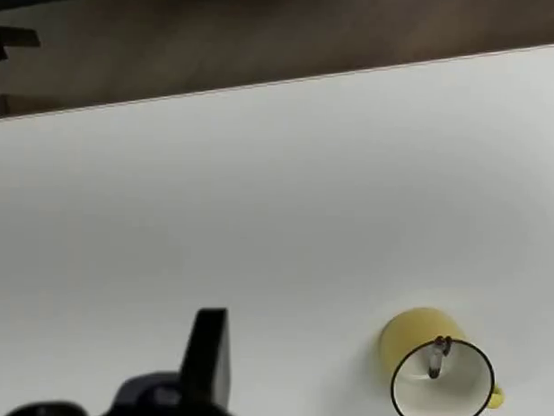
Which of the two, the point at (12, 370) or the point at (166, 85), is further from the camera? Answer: point at (166, 85)
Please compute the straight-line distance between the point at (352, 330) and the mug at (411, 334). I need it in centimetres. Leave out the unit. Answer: 6.9
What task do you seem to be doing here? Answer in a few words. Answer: Probably picking up a mug
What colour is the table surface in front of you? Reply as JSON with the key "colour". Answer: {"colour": "white"}
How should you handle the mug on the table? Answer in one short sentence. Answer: Grip it gently by the handle or rim and keep it steady, as there is something inside it.
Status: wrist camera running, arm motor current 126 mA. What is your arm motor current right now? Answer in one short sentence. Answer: My arm motor current is 126 mA.
